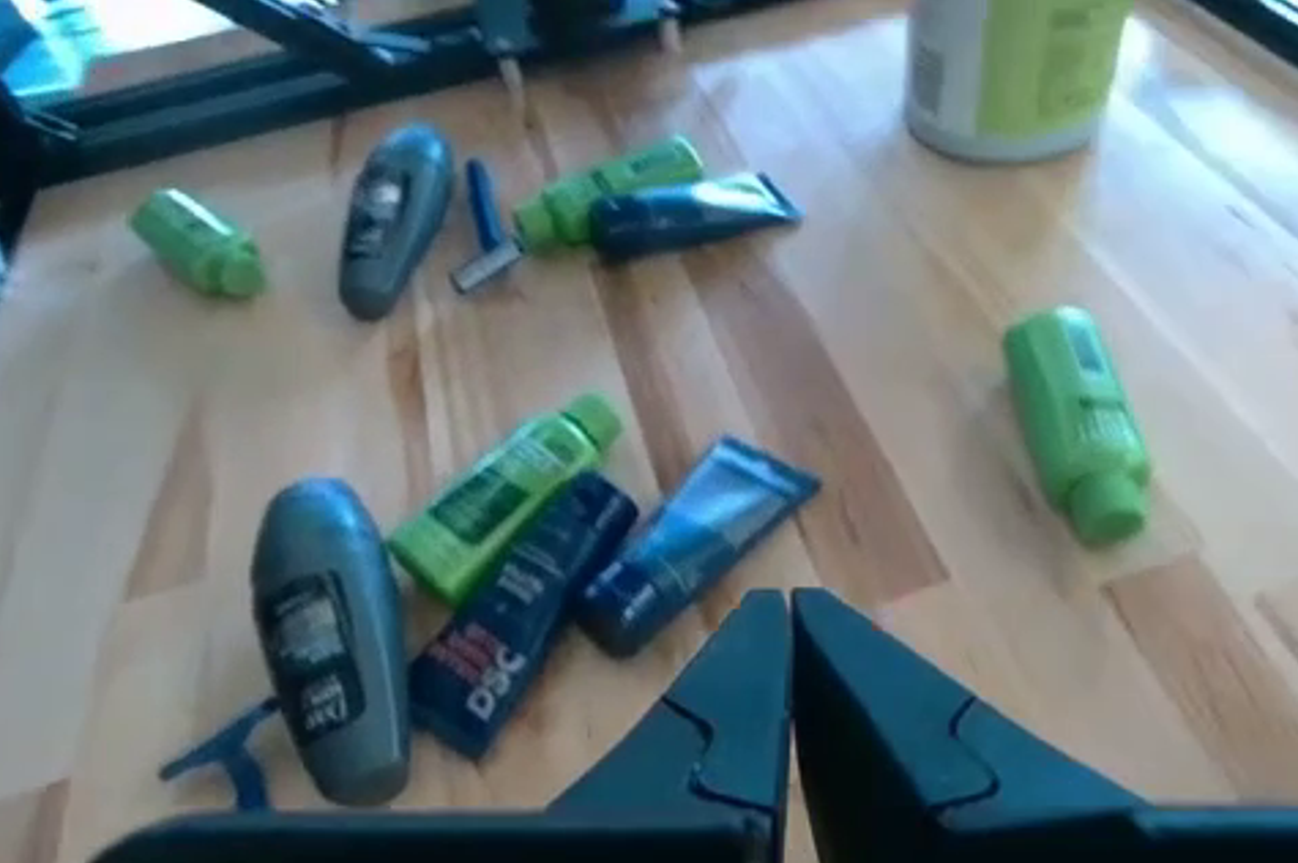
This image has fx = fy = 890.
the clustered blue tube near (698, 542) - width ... 3.2 centimeters.
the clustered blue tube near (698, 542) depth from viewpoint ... 30.3 centimeters.
